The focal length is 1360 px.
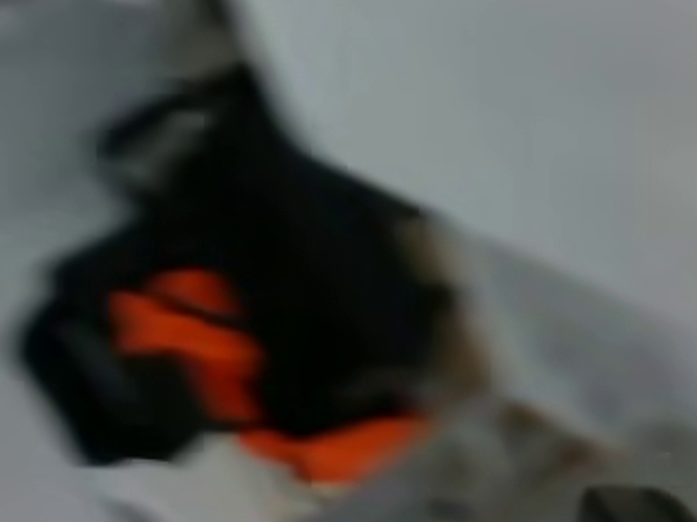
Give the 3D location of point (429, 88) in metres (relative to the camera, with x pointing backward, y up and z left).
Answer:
(-0.659, 0.083, -0.038)

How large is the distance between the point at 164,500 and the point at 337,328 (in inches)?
42.03

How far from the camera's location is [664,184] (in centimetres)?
54.0

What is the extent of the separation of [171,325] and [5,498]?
1.082 m

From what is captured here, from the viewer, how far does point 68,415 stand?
98.01 inches

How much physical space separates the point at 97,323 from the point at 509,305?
184.4 cm

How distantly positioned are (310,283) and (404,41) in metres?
1.314

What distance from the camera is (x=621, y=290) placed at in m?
0.608

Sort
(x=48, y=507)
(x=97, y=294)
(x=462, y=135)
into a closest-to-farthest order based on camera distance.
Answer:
1. (x=462, y=135)
2. (x=97, y=294)
3. (x=48, y=507)

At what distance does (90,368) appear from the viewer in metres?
2.498

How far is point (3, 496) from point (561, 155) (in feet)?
9.017

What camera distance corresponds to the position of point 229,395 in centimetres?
224.5

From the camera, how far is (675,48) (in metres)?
0.490

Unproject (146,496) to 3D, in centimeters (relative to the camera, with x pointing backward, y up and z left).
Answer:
(-289.7, -50.3, 42.8)

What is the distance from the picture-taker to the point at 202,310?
216.9 centimetres

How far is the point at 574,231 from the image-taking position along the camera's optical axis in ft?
2.020

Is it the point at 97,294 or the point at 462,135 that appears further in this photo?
the point at 97,294

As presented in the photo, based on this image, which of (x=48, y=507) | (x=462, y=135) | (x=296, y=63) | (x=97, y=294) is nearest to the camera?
(x=462, y=135)

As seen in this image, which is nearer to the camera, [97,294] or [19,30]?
[97,294]

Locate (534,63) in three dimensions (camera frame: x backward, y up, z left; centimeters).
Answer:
(-57.1, 8.1, -7.6)

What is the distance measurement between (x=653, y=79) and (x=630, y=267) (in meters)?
0.109

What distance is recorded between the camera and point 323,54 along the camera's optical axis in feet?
2.435
